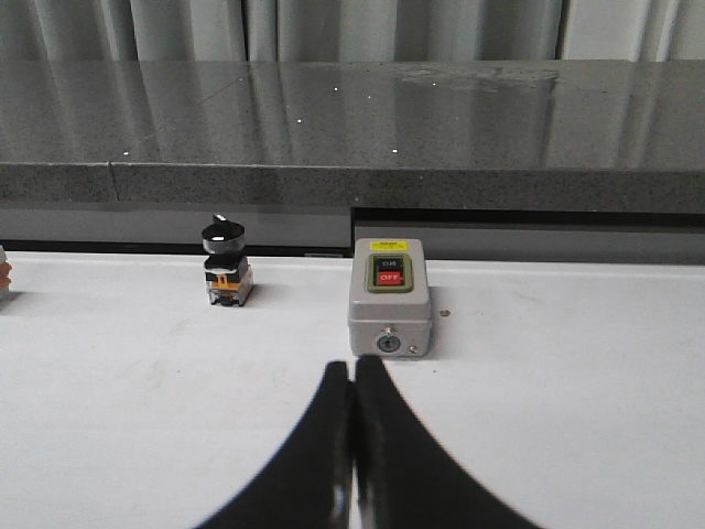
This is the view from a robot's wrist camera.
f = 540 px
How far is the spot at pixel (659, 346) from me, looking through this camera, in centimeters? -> 41.1cm
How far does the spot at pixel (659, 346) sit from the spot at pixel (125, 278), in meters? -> 0.456m
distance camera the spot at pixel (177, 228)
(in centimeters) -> 54.3cm
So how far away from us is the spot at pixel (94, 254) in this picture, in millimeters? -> 553mm
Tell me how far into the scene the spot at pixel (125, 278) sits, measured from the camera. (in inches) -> 20.1in
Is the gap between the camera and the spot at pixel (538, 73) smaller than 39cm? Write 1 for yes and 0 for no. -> 0
